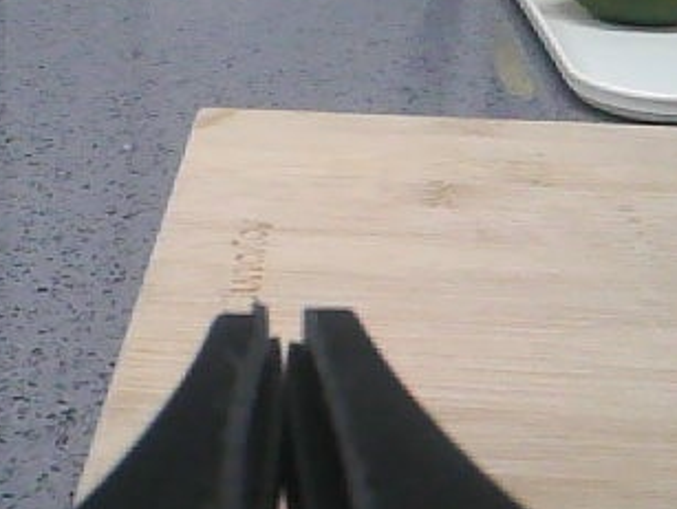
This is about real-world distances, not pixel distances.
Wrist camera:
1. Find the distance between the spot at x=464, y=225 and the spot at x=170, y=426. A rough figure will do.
roughly 9 in
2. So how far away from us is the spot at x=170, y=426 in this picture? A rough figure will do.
roughly 4 in
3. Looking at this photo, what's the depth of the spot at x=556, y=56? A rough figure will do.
roughly 18 in
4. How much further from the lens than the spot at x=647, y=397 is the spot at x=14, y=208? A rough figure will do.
roughly 4 in
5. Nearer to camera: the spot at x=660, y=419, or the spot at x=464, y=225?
the spot at x=660, y=419
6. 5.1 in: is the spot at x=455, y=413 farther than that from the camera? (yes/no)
yes
